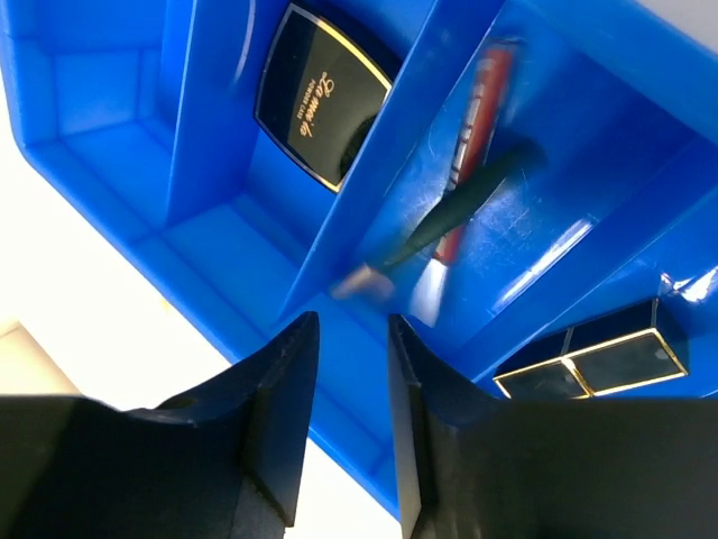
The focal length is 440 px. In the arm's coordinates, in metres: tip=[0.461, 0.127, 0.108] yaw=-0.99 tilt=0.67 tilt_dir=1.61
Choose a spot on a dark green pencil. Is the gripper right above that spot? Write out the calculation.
Dark green pencil: pixel (450, 219)
Where the gripper would land: (449, 238)
Error right in the image ≈ 0.000 m
Error up in the image ≈ 0.012 m
Image right, in the arm's axes = (cos(yaw), sin(yaw)) = (cos(-0.99), sin(-0.99)) = (0.549, -0.836)
Image up, in the arm's axes = (-sin(yaw), cos(yaw)) = (0.836, 0.549)
Move = error right × image right + error up × image up = 0.000 × (0.549, -0.836) + 0.012 × (0.836, 0.549) = (0.010, 0.007) m
New position = tip + move = (0.461, 0.127) + (0.010, 0.007) = (0.471, 0.134) m
Length of the move = √(0.010² + 0.007²) = 0.012 m
Lined up (within 0.02 m)? 0.012 < 0.02, so yes
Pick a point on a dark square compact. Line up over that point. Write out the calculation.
Dark square compact: pixel (320, 96)
Where the gripper would land: (449, 238)
Error right in the image ≈ -0.059 m
Error up in the image ≈ 0.059 m
Image right, in the arm's axes = (cos(yaw), sin(yaw)) = (cos(-0.99), sin(-0.99)) = (0.549, -0.836)
Image up, in the arm's axes = (-sin(yaw), cos(yaw)) = (0.836, 0.549)
Move = error right × image right + error up × image up = -0.059 × (0.549, -0.836) + 0.059 × (0.836, 0.549) = (0.017, 0.082) m
New position = tip + move = (0.461, 0.127) + (0.017, 0.082) = (0.478, 0.209) m
Length of the move = √(0.017² + 0.082²) = 0.084 m
Lined up to begin with (within 0.02 m)? 0.084 ≥ 0.02, so no
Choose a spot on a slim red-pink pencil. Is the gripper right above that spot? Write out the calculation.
Slim red-pink pencil: pixel (477, 112)
Where the gripper would land: (449, 238)
Error right in the image ≈ 0.006 m
Error up in the image ≈ 0.057 m
Image right, in the arm's axes = (cos(yaw), sin(yaw)) = (cos(-0.99), sin(-0.99)) = (0.549, -0.836)
Image up, in the arm's axes = (-sin(yaw), cos(yaw)) = (0.836, 0.549)
Move = error right × image right + error up × image up = 0.006 × (0.549, -0.836) + 0.057 × (0.836, 0.549) = (0.051, 0.026) m
New position = tip + move = (0.461, 0.127) + (0.051, 0.026) = (0.512, 0.153) m
Length of the move = √(0.051² + 0.026²) = 0.057 m
Lined up (within 0.02 m)? 0.057 ≥ 0.02, so no
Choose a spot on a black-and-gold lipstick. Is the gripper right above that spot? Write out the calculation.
Black-and-gold lipstick: pixel (589, 366)
Where the gripper would land: (449, 238)
Error right in the image ≈ 0.071 m
Error up in the image ≈ -0.032 m
Image right, in the arm's axes = (cos(yaw), sin(yaw)) = (cos(-0.99), sin(-0.99)) = (0.549, -0.836)
Image up, in the arm's axes = (-sin(yaw), cos(yaw)) = (0.836, 0.549)
Move = error right × image right + error up × image up = 0.071 × (0.549, -0.836) + (-0.032) × (0.836, 0.549) = (0.012, -0.077) m
New position = tip + move = (0.461, 0.127) + (0.012, -0.077) = (0.473, 0.050) m
Length of the move = √(0.012² + (-0.077)²) = 0.078 m
Lined up (within 0.02 m)? 0.078 ≥ 0.02, so no
